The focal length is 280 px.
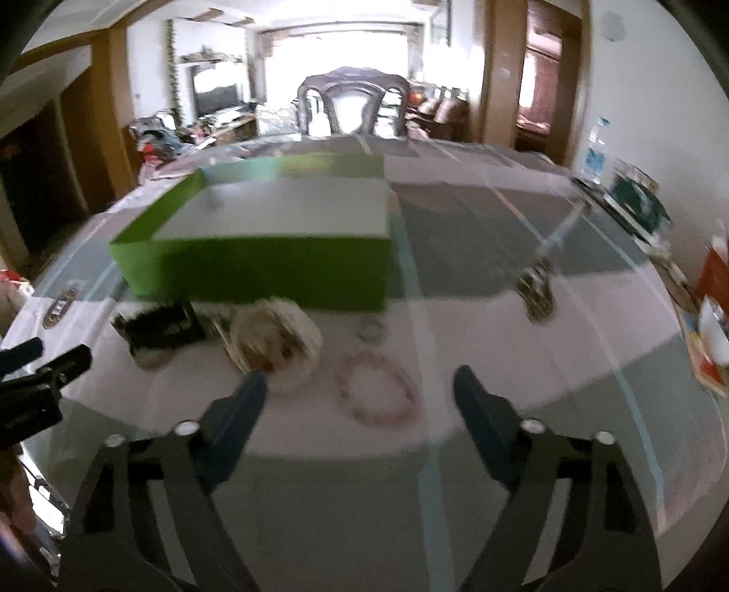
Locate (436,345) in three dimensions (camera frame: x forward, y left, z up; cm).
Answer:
(20.9, -5.9, -3.8)

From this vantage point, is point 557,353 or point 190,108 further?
point 190,108

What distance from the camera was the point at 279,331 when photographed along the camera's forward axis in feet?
0.697

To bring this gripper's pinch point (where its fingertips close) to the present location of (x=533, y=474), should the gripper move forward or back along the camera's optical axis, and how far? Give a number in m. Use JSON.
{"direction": "back", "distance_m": 0.081}

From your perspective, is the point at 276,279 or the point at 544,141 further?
the point at 544,141

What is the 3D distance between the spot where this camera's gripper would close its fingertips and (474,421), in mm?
59

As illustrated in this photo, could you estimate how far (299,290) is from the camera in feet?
0.713

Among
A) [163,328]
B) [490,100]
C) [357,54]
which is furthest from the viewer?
[357,54]

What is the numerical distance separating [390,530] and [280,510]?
6.3 centimetres

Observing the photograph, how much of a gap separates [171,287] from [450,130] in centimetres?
274.0

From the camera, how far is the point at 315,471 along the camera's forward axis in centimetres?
14.1

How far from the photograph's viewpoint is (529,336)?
0.211 metres

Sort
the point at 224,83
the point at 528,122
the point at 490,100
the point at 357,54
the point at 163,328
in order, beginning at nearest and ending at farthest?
the point at 163,328
the point at 490,100
the point at 224,83
the point at 528,122
the point at 357,54

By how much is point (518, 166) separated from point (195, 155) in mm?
910

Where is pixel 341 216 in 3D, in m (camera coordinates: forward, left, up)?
(0.340, 0.023, 0.100)

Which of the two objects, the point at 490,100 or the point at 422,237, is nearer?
the point at 422,237

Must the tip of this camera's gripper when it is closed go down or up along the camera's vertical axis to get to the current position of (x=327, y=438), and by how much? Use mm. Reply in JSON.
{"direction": "down", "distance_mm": 51}

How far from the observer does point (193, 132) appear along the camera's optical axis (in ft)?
8.413

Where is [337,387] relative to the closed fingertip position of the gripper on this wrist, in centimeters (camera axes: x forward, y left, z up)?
(5.4, 1.7, -2.5)

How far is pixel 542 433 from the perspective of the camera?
6.3 centimetres

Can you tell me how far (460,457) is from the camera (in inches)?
5.70

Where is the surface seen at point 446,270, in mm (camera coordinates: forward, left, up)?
(273, -87, 25)

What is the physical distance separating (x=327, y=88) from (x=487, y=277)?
39.84 inches

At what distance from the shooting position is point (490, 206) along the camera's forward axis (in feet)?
1.288

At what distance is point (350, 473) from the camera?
0.140 m

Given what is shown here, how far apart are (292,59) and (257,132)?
1.845m

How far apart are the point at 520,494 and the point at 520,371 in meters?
0.169
